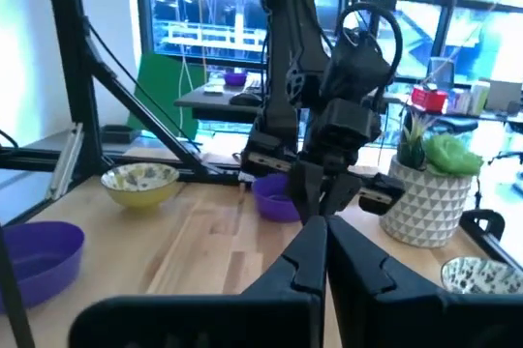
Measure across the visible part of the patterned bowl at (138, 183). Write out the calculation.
Physical size: about 11.0 cm
Opposite edges: (103, 185), (174, 185)
Size in pixels = 174 - 103 = 71 px
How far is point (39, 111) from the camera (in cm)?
273.9
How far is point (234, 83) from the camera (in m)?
1.509
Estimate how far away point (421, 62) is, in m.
3.410
